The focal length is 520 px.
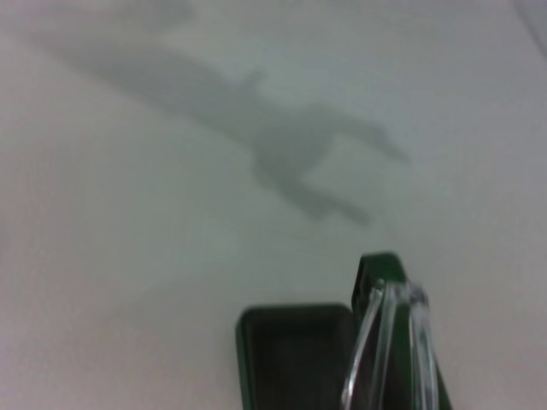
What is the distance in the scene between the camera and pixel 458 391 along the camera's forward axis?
311mm

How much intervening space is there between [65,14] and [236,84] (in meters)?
0.14

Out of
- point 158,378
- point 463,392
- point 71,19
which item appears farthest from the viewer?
point 71,19

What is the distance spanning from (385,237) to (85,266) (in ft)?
0.63

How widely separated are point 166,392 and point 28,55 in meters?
0.24

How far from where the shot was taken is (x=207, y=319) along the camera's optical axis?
0.939 ft

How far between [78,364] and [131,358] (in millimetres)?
25

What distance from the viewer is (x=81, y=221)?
11.62 inches

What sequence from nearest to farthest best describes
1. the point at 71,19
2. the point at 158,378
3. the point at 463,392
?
the point at 158,378, the point at 463,392, the point at 71,19

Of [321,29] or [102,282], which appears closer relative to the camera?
[102,282]

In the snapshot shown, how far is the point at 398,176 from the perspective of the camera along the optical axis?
385mm

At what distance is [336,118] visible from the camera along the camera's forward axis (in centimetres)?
39.3

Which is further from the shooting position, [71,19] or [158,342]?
[71,19]

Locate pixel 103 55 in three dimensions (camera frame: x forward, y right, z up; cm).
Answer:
(36.6, -12.3, 10.6)

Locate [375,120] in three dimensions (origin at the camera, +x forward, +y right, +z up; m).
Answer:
(0.408, 0.076, 0.068)

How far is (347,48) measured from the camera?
0.44m

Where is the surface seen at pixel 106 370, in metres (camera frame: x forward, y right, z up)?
(0.256, -0.085, -0.080)

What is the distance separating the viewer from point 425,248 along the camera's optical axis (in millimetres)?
359

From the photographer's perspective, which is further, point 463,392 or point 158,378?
point 463,392

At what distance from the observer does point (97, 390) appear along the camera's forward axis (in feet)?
0.82

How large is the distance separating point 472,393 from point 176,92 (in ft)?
0.90

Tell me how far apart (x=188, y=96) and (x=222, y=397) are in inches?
8.12

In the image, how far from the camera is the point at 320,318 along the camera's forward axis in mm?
298
